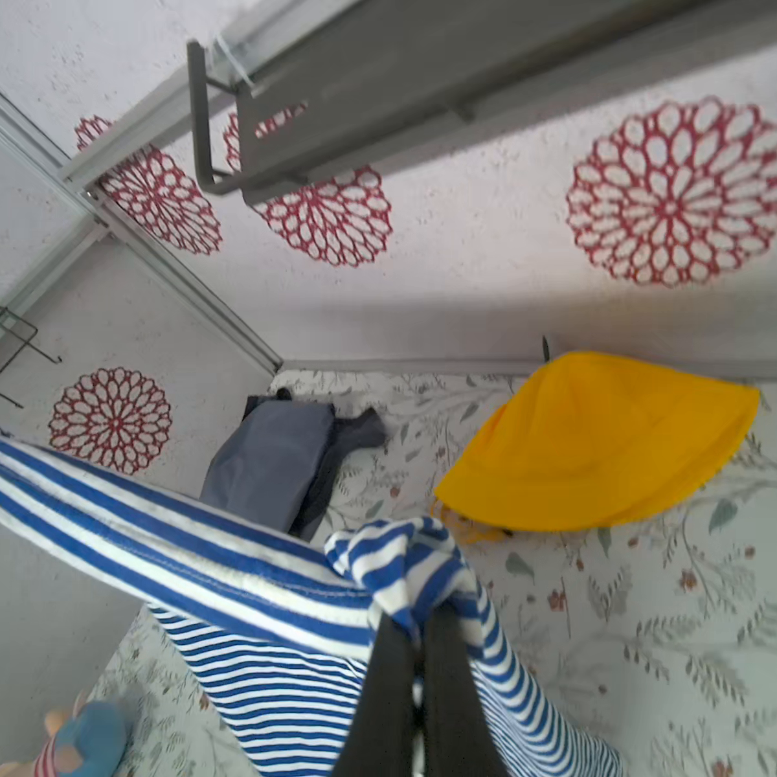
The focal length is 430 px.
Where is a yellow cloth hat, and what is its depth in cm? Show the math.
Location: (616, 432)
Edge pixels: (581, 528), (614, 356)
Apparent size = √((614 - 581)² + (528 - 356)²) = 175 px
True size ≈ 17.9 cm
Distance from the camera = focal length · true size / apparent size = 430 · 17.9 / 175 = 44.0 cm
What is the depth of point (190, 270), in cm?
76.1
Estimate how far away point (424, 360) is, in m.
0.683
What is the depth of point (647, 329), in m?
0.484
